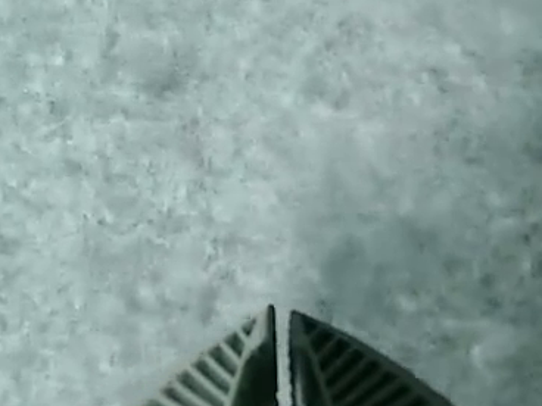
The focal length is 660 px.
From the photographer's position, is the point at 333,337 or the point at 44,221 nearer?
the point at 333,337

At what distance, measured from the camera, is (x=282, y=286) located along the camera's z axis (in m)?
0.147

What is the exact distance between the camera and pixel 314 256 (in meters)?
0.146

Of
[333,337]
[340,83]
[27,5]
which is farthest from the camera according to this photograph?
[27,5]

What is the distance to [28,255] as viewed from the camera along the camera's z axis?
167 mm

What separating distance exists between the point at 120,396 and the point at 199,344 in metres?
0.022

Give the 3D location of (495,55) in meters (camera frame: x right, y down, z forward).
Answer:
(0.048, -0.032, 0.139)

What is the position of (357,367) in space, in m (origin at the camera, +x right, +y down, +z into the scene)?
(0.014, 0.028, 0.111)

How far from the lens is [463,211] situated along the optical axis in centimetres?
13.7

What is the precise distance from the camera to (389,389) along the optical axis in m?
0.103

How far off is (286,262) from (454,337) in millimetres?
40

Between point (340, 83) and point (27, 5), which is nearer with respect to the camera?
point (340, 83)

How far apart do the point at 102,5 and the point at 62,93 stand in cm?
2.4

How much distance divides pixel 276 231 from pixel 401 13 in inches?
2.20

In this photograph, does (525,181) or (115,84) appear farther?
(115,84)

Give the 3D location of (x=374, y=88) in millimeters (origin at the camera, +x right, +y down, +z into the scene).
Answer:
(23, -25, 146)

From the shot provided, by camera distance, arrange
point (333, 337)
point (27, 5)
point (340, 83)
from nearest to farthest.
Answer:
point (333, 337) → point (340, 83) → point (27, 5)

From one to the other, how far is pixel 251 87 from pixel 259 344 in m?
0.064

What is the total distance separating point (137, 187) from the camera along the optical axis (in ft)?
0.525

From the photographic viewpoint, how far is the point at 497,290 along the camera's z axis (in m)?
0.133

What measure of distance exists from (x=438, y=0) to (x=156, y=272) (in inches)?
3.47

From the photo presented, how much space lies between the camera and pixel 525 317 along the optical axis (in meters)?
0.131

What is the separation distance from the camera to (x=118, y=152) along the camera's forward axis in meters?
0.162
